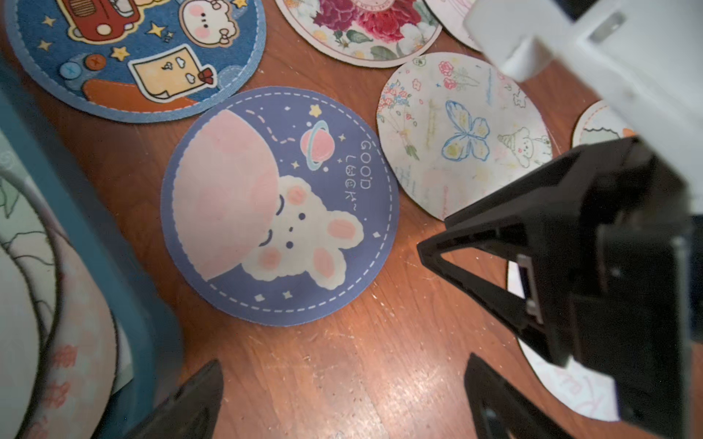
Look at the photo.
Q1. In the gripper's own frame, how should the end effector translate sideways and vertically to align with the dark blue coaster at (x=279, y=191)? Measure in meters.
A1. left 0.052 m, up 0.023 m

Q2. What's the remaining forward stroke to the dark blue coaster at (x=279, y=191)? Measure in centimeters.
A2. 12.2 cm

